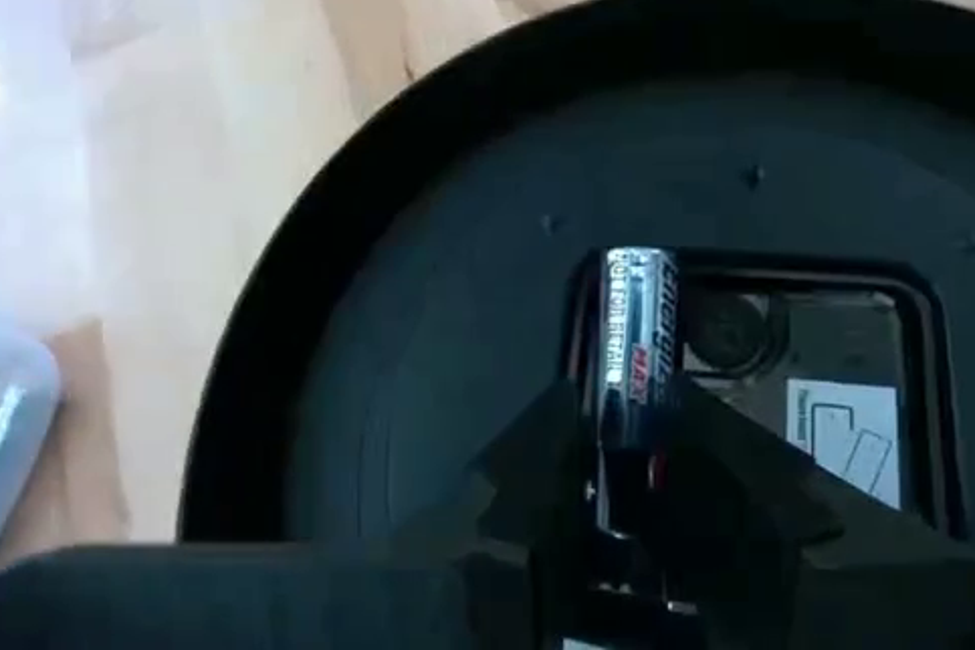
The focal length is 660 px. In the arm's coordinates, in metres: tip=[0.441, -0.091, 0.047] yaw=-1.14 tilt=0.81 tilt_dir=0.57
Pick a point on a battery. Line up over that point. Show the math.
Battery: pixel (630, 336)
Going straight down, the gripper lands at: (621, 406)
Gap right in the picture ≈ 0.003 m
Gap up in the picture ≈ 0.006 m
Picture right, in the arm's axes = (cos(yaw), sin(yaw)) = (cos(-1.14), sin(-1.14)) = (0.418, -0.909)
Picture up, in the arm's axes = (-sin(yaw), cos(yaw)) = (0.909, 0.418)
Move = gap right × picture right + gap up × picture up = 0.003 × (0.418, -0.909) + 0.006 × (0.909, 0.418) = (0.007, 0.000) m
Target = tip + move = (0.441, -0.091) + (0.007, 0.000) = (0.448, -0.091) m
Distance to move = √(0.007² + 0.000²) = 0.007 m
Already lined up (within 0.02 m)? 0.007 < 0.02, so yes
